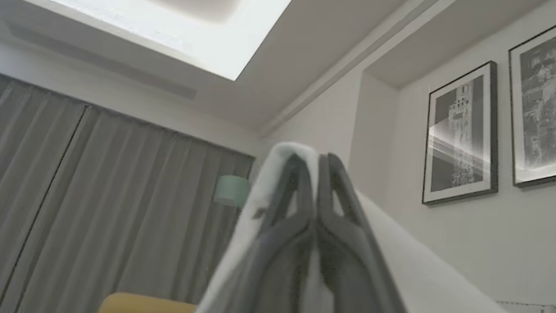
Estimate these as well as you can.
Along the camera's viewing axis, pixel (15, 182) is 3.28 meters out.
The camera depth at pixel (70, 29) is 3.18 meters.
The camera sees pixel (201, 149) at a depth of 3.94 meters.
Comparing pixel (444, 244) and pixel (235, 188), the smaller distance from the camera belongs to pixel (444, 244).
The camera sees pixel (2, 79) at a depth of 3.40 meters.
Relative to the camera, pixel (174, 181) sits at a depth of 3.76 meters.
